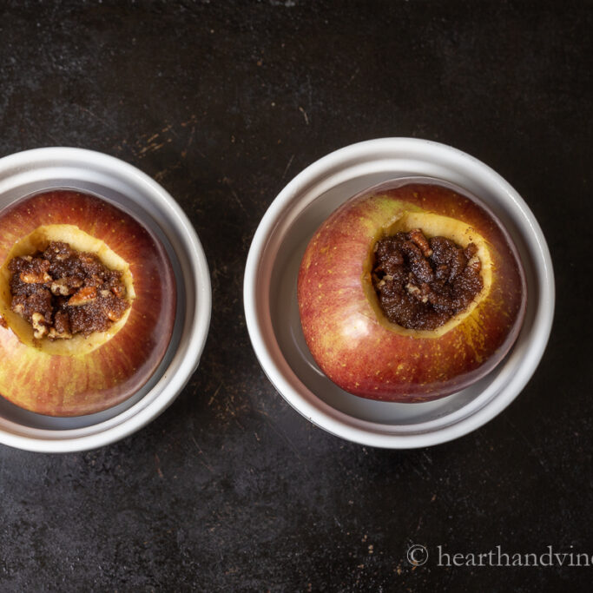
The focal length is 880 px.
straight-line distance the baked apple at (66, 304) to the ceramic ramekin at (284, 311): 0.10 m
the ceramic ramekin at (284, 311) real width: 0.11 m
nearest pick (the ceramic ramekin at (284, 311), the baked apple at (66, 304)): The baked apple
